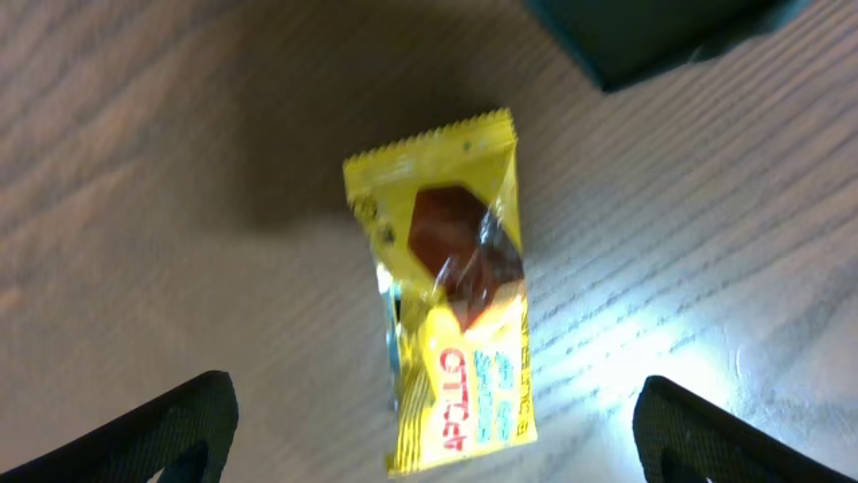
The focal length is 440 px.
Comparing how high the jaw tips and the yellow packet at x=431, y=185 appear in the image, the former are lower.
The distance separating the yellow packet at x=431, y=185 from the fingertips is 2 in.
